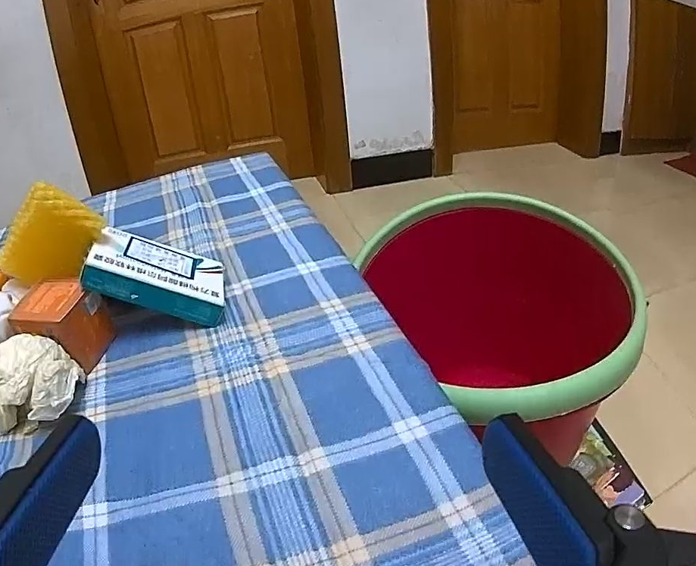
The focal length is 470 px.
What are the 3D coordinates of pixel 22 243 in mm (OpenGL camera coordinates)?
(-202, 25, -238)

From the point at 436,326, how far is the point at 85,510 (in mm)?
396

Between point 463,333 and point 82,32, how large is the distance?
1609 mm

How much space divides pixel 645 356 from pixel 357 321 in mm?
1026

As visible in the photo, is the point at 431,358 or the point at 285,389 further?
the point at 431,358

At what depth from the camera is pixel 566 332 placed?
0.436 meters

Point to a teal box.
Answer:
[156, 274]

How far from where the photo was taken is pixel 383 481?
7.38 inches

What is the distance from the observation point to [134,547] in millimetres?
159

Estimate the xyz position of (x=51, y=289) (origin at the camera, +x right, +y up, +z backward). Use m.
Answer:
(-0.185, -0.004, -0.249)

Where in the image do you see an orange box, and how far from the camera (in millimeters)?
[64, 319], 227 millimeters

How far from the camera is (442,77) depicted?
5.476ft

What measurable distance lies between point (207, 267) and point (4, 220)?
1678 millimetres

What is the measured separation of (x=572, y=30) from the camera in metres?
1.847

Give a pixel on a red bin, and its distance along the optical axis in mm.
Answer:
[500, 304], 479 mm

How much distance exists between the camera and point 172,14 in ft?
4.755

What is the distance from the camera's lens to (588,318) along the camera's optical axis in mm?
395

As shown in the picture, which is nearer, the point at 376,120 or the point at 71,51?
the point at 71,51

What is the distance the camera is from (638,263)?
4.263 ft

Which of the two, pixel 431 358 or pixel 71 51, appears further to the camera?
pixel 71 51
